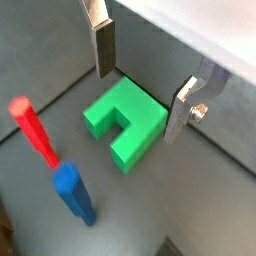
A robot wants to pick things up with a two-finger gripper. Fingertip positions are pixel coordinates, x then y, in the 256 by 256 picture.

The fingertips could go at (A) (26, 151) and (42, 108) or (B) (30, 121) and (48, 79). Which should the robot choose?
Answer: A

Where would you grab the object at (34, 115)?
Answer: [[16, 142], [48, 116]]

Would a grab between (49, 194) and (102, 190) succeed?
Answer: Yes

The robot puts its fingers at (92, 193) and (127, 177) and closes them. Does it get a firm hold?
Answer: No

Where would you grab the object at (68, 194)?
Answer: [[56, 215], [93, 176]]

